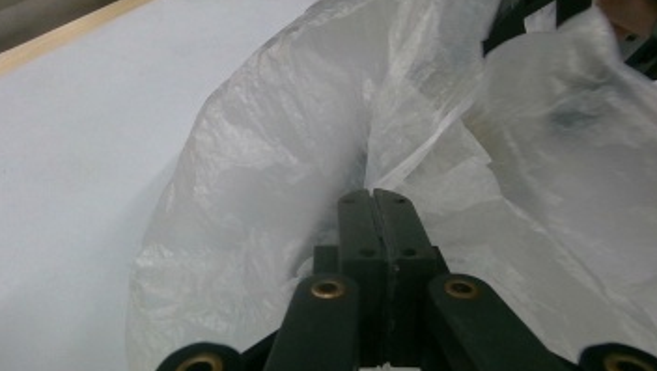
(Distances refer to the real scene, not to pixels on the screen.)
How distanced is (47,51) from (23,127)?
4.14 inches

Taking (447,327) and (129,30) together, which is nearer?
(447,327)

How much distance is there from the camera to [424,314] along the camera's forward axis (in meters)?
0.074

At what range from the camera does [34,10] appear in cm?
156.7

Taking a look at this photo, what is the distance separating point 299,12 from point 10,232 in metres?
0.319

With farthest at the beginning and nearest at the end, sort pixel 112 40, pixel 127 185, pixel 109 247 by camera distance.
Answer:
pixel 112 40, pixel 127 185, pixel 109 247

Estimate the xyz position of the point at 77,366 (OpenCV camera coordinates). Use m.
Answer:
(-0.115, 0.083, 0.183)

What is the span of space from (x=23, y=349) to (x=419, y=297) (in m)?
0.201

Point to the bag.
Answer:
(292,161)

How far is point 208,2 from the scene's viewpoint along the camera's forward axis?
428 mm

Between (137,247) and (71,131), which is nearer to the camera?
(137,247)

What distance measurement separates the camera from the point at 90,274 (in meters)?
0.214

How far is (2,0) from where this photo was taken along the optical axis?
1211 millimetres

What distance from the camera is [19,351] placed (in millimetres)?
186

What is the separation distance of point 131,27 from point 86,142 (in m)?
0.163

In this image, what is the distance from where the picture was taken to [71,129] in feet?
0.946

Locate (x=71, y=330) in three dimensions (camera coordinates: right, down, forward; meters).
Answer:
(-0.124, 0.070, 0.193)

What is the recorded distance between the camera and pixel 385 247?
3.39 inches
